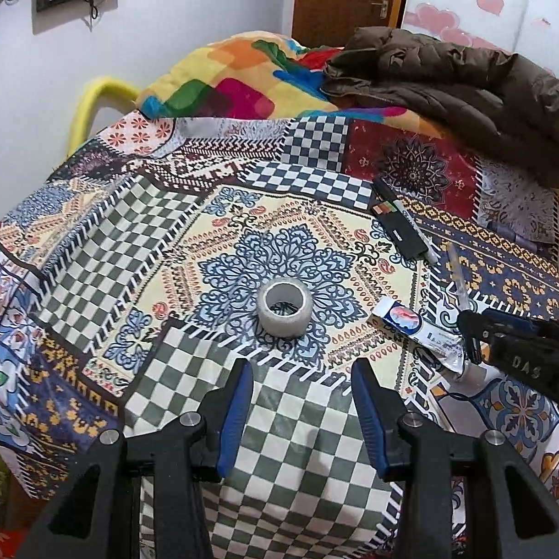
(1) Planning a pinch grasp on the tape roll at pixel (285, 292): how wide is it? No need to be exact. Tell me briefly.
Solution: Around 4 cm across.
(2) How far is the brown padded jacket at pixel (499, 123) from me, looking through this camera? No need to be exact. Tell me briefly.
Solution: Roughly 27 cm from the viewpoint.
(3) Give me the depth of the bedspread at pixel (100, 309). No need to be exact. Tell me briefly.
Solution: Estimated at 20 cm.
